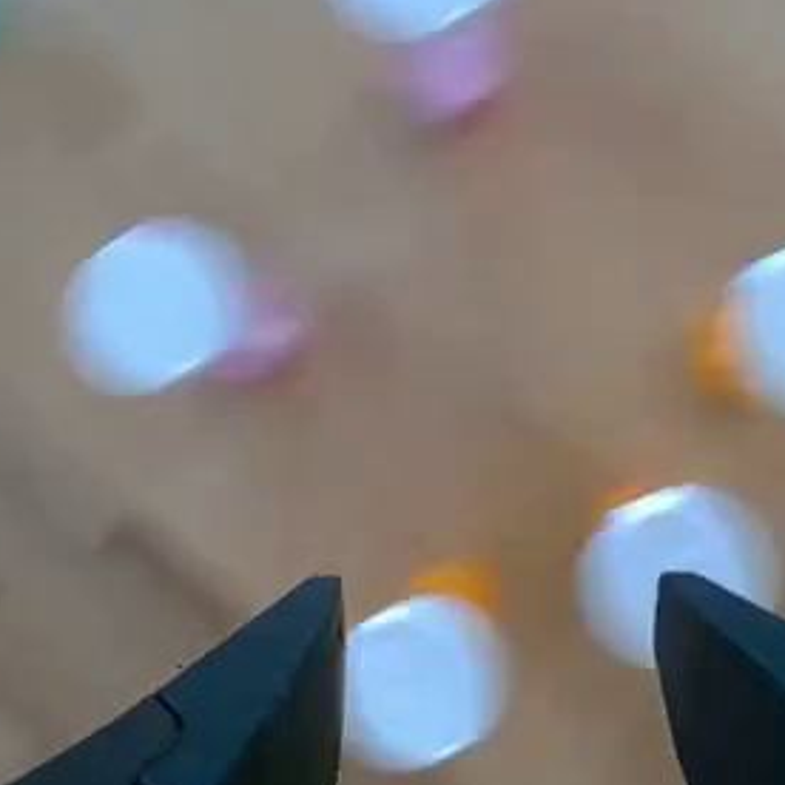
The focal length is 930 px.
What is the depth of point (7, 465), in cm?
38.1
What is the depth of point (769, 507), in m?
0.206
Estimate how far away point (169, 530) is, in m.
0.221
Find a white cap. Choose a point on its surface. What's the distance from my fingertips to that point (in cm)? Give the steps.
Where the fingertips would meet: pixel (517, 611), depth ≈ 10.9 cm
White cap: pixel (425, 655), depth ≈ 15.3 cm
Ahead = object depth - fingertip depth = 15.3 - 10.9 = 4.4 cm
Right of the fingertips ≈ -1.1 cm
Down from the fingertips ≈ 1.5 cm
Distance = sqrt(ahead^2 + right^2 + down^2) = sqrt(4.4^2 + (-1.1)^2 + 1.5^2) = 4.8 cm
